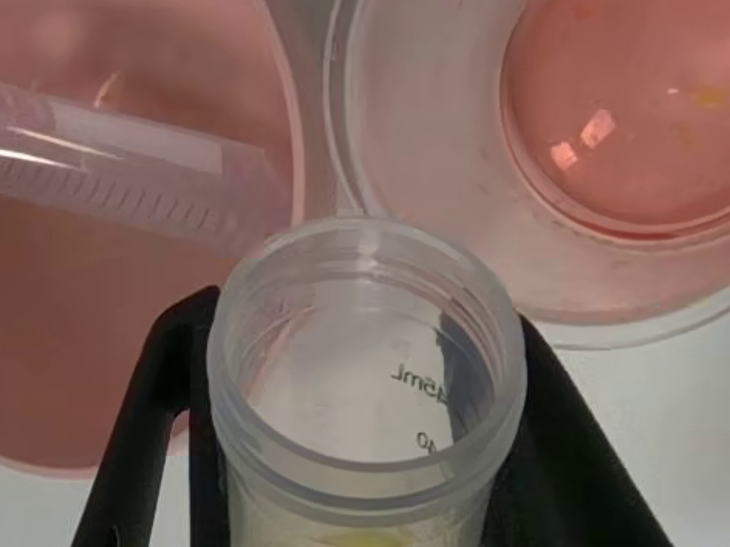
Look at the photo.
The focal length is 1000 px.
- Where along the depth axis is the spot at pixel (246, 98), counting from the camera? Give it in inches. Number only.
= 11.1
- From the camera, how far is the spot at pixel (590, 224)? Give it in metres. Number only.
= 0.264
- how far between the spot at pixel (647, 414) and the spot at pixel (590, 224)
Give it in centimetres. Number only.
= 5.2
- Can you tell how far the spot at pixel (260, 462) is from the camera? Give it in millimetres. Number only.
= 97
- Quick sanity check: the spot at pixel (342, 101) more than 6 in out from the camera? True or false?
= True.
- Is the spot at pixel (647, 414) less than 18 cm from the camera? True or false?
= False.
